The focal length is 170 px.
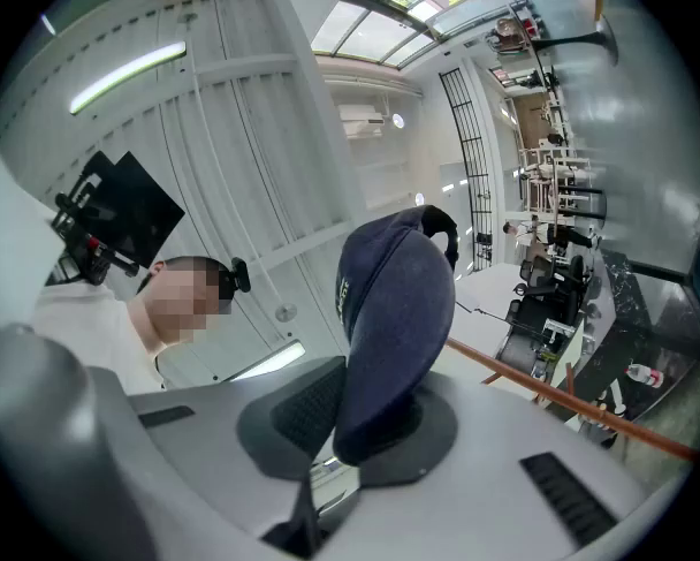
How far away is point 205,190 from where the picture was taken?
1.14 metres

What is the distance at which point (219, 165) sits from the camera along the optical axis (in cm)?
104.9

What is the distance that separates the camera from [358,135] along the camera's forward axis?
389.2 centimetres

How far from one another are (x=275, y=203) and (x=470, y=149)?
19.993ft

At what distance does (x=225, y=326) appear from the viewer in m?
1.56

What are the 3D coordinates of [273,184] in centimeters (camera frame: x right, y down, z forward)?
(-73.6, -91.0, 144.8)

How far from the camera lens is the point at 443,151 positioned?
4607mm

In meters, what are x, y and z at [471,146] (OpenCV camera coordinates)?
(3.795, -4.087, 3.864)

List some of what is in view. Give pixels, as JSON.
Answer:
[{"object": "cap", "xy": [393, 317]}]

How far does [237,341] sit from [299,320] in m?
0.74

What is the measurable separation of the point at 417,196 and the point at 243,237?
19.422 feet

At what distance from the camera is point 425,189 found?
555.7 cm

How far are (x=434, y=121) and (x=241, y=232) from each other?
6.62 meters

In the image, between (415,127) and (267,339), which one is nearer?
(267,339)

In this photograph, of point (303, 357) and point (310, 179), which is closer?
point (310, 179)

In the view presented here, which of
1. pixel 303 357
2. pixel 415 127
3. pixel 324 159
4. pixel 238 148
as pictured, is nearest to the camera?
pixel 238 148

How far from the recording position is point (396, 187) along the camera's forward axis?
17.462 ft

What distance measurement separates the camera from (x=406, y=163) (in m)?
5.10
